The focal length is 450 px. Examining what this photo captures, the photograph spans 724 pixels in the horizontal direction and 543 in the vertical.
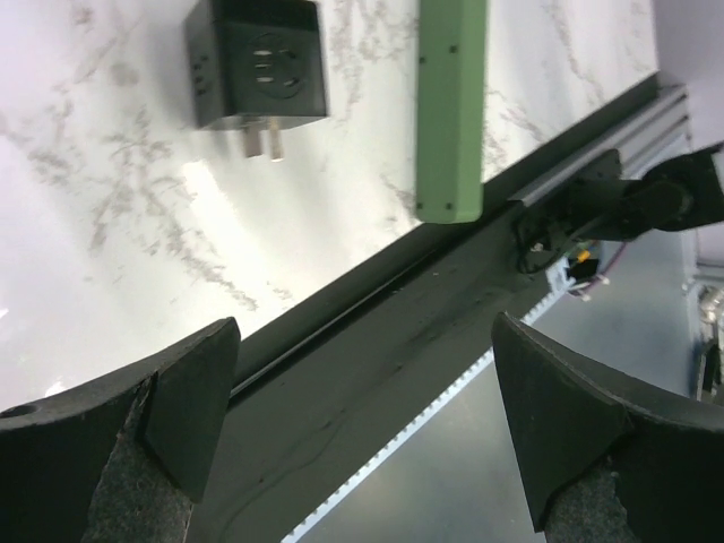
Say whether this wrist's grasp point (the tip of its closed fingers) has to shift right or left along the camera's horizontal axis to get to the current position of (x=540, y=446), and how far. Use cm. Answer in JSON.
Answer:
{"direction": "right", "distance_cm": 4.4}

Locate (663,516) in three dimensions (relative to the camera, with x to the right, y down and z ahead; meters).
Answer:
(0.044, 0.036, 0.065)

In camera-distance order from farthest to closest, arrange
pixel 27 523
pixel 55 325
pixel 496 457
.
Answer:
pixel 496 457
pixel 55 325
pixel 27 523

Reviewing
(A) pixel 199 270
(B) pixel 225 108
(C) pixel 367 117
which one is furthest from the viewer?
(C) pixel 367 117

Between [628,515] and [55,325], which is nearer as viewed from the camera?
[628,515]

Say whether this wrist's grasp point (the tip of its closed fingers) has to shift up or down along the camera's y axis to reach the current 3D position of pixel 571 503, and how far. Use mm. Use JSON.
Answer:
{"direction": "down", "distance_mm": 30}

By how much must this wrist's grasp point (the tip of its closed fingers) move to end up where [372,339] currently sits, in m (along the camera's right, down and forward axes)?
(0.005, 0.034, 0.203)

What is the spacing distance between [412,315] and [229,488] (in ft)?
0.612

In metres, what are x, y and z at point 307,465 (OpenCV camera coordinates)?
(-0.046, 0.143, 0.329)

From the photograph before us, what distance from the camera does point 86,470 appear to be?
0.070m

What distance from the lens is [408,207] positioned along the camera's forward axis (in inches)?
14.14

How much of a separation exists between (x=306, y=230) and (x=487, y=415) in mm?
276

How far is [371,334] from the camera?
351 millimetres

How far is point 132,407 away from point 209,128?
20.6 centimetres

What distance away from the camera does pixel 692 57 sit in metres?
0.586

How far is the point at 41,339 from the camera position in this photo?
230 millimetres

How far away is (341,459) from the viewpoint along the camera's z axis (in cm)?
34.7

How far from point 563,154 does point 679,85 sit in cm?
28.3

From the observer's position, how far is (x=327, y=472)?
341 millimetres

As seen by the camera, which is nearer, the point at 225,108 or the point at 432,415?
the point at 225,108

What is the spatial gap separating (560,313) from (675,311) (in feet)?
1.049

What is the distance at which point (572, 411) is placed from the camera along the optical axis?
92mm

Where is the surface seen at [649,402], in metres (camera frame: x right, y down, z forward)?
(0.050, 0.023, 0.078)

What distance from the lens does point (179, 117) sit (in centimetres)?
25.3

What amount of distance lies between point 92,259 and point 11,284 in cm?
3.7

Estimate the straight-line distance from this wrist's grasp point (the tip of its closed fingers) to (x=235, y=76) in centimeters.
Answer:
14.3

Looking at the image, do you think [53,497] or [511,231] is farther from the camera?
[511,231]
